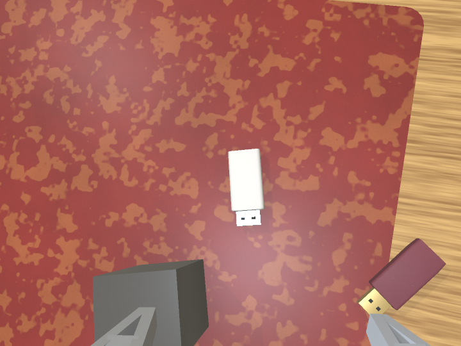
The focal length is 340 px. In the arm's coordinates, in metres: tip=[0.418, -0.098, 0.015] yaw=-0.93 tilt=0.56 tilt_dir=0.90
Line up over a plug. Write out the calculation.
Plug: at (246, 186)
Spot straight below the gripper: (273, 274)
Gap right in the picture ≈ -0.016 m
Gap up in the picture ≈ 0.051 m
Picture right, in the arm's axes = (cos(yaw), sin(yaw)) = (cos(-0.93), sin(-0.93)) = (0.598, -0.802)
Picture up, in the arm's axes = (-sin(yaw), cos(yaw)) = (0.802, 0.598)
Move = gap right × picture right + gap up × picture up = -0.016 × (0.598, -0.802) + 0.051 × (0.802, 0.598) = (0.031, 0.043) m
Target = tip + move = (0.418, -0.098) + (0.031, 0.043) = (0.449, -0.055) m
Length of the move = √(0.031² + 0.043²) = 0.053 m
Already lined up (within 0.02 m)? 0.053 ≥ 0.02, so no
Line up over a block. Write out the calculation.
Block: at (159, 291)
Spot straight below the gripper: (273, 274)
Gap right in the picture ≈ -0.050 m
Gap up in the picture ≈ -0.003 m
Picture right, in the arm's axes = (cos(yaw), sin(yaw)) = (cos(-0.93), sin(-0.93)) = (0.598, -0.802)
Picture up, in the arm's axes = (-sin(yaw), cos(yaw)) = (0.802, 0.598)
Move = gap right × picture right + gap up × picture up = -0.050 × (0.598, -0.802) + (-0.003) × (0.802, 0.598) = (-0.032, 0.038) m
Target = tip + move = (0.418, -0.098) + (-0.032, 0.038) = (0.386, -0.060) m
Length of the move = √((-0.032)² + 0.038²) = 0.050 m
Already lined up (within 0.02 m)? 0.050 ≥ 0.02, so no
